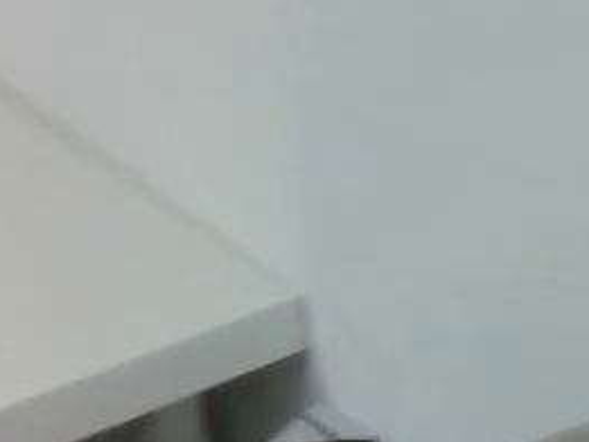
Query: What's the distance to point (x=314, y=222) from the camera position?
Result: ~65.4 cm
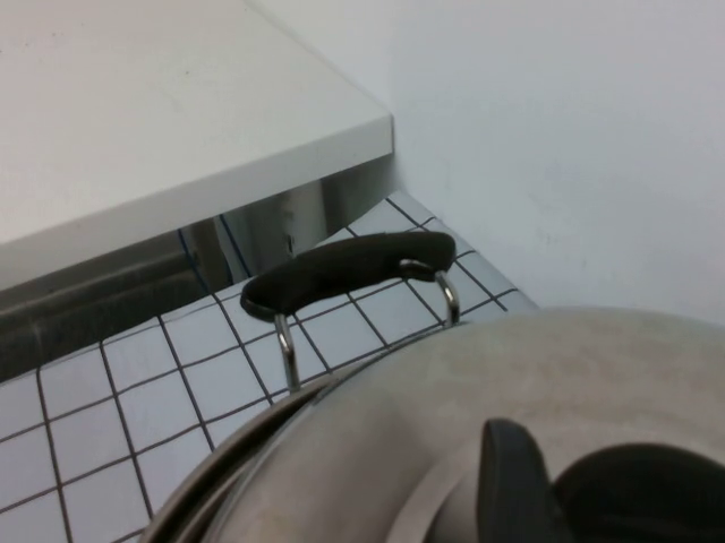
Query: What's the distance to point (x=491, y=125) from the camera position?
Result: ~45.5 cm
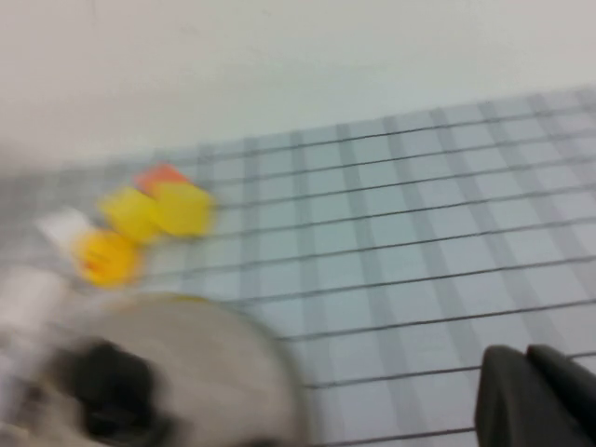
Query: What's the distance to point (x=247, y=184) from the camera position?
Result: ~58.7 cm
